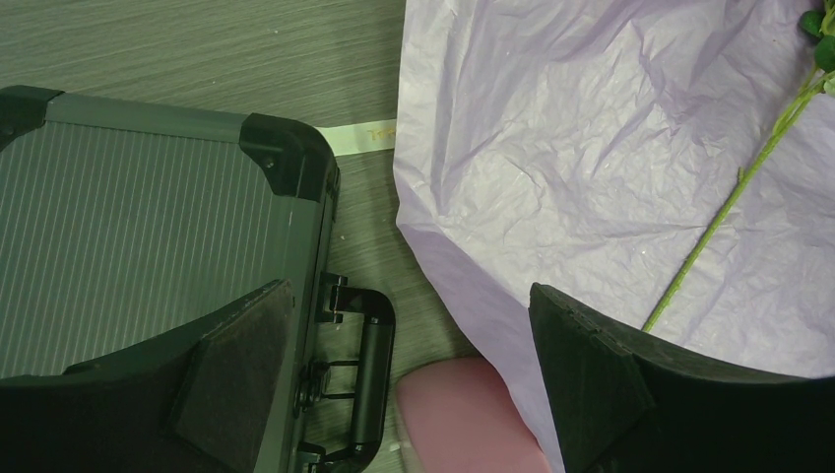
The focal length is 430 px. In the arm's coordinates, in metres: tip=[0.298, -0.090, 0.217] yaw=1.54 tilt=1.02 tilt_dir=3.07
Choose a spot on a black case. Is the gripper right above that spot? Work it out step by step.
Black case: pixel (148, 217)
Going straight down, the gripper lands at: (394, 296)
Error right in the picture ≈ -0.143 m
Error up in the picture ≈ 0.043 m
Picture right, in the arm's axes = (cos(yaw), sin(yaw)) = (cos(1.54), sin(1.54)) = (0.031, 1.000)
Picture up, in the arm's axes = (-sin(yaw), cos(yaw)) = (-1.000, 0.031)
Move = error right * picture right + error up * picture up = -0.143 * (0.031, 1.000) + 0.043 * (-1.000, 0.031) = (-0.047, -0.142) m
Target = tip + move = (0.298, -0.090) + (-0.047, -0.142) = (0.251, -0.232) m
Length of the move = sqrt((-0.047)^2 + (-0.142)^2) = 0.150 m
Lined up (within 0.02 m)? 0.150 >= 0.02, so no
